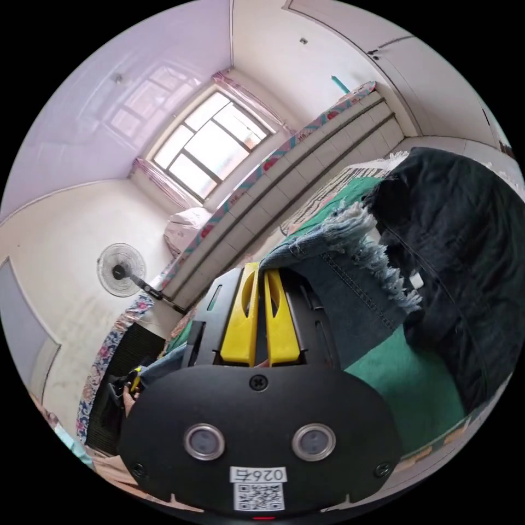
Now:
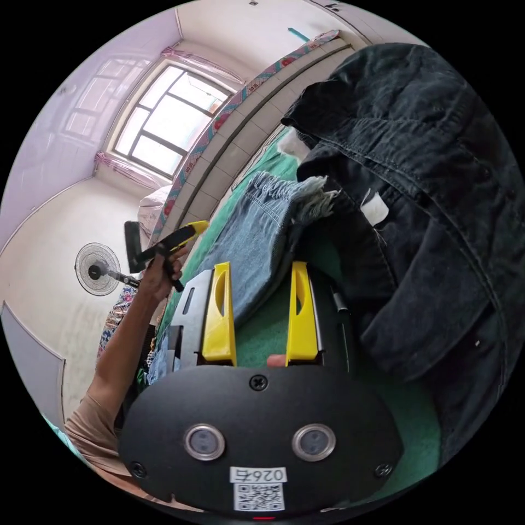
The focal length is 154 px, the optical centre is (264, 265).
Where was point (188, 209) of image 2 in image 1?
[224, 237]
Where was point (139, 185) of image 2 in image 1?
[171, 200]
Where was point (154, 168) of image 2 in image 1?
[188, 187]
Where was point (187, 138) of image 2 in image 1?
[221, 165]
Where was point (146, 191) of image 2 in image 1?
[176, 208]
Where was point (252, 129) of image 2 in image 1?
[295, 176]
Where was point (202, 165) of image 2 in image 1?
[245, 200]
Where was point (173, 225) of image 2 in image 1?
[206, 248]
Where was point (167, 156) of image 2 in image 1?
[200, 178]
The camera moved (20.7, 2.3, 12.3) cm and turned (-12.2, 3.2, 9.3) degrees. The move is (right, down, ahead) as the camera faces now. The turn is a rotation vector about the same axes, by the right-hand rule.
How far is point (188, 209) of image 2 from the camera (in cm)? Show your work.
In image 1: (224, 237)
Lens distortion: too large to triangulate
Depth by eye ≈ 170.1 cm
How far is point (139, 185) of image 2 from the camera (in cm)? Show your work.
In image 1: (171, 200)
Lens distortion: too large to triangulate
Depth by eye ≈ 318.2 cm
